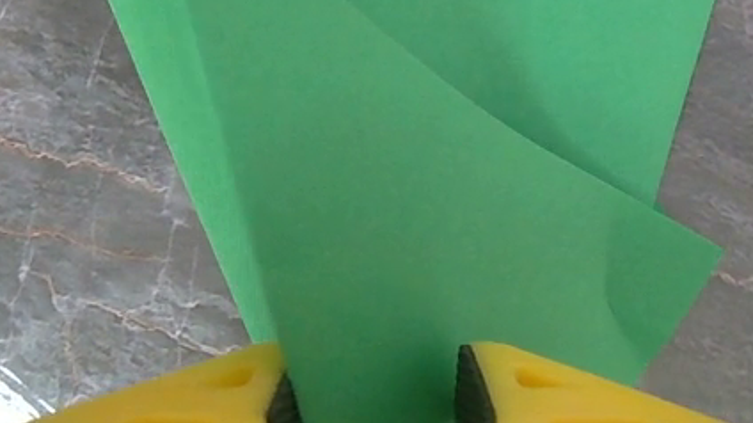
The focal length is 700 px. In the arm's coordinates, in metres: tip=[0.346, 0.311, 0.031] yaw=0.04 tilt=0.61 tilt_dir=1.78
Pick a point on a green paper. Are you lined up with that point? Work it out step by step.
Green paper: at (389, 228)
Where the gripper would land, going straight down: (386, 372)
Offset right in the image ≈ 0.001 m
Offset up in the image ≈ 0.019 m
Image right, in the arm's axes = (cos(yaw), sin(yaw)) = (cos(0.04), sin(0.04)) = (0.999, 0.040)
Image up, in the arm's axes = (-sin(yaw), cos(yaw)) = (-0.040, 0.999)
Move = offset right · image right + offset up · image up = 0.001 · (0.999, 0.040) + 0.019 · (-0.040, 0.999) = (0.000, 0.019) m
Target = tip + move = (0.346, 0.311) + (0.000, 0.019) = (0.346, 0.330) m
Distance to move = √(0.000² + 0.019²) = 0.019 m
Lined up (within 0.02 m)? 0.019 < 0.02, so yes
